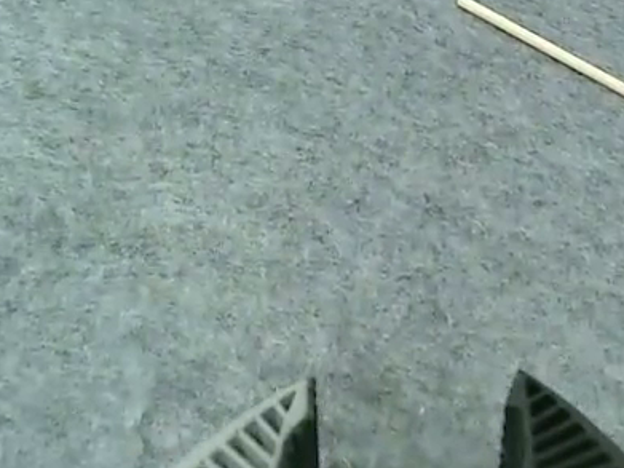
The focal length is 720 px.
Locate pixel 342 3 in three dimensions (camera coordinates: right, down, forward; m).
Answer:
(0.015, -0.109, 0.351)

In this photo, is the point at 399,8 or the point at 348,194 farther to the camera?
the point at 399,8

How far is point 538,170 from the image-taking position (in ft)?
1.01

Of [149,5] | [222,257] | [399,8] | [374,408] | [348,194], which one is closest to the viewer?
[374,408]

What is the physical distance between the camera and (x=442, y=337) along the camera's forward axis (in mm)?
238

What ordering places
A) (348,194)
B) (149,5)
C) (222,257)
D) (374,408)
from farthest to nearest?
(149,5) → (348,194) → (222,257) → (374,408)

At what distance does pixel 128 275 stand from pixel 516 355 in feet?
0.43

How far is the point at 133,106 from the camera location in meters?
0.27

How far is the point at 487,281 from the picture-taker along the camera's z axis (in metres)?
0.26

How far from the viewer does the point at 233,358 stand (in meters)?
0.21

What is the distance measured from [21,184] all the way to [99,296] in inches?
1.91

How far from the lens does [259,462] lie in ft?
0.35

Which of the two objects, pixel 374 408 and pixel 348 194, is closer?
pixel 374 408

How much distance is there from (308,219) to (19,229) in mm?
92

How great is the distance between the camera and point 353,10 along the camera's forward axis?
35.0cm

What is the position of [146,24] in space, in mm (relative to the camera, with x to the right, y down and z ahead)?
(-66, -84, 305)

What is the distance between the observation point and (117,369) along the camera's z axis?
20.5 centimetres

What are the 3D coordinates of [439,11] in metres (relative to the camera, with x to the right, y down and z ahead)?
(0.065, -0.112, 0.369)

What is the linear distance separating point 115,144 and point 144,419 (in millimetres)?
104

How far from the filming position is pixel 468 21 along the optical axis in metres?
0.37

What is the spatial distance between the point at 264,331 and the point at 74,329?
54 millimetres

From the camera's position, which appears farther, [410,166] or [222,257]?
[410,166]

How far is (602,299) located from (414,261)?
76 mm
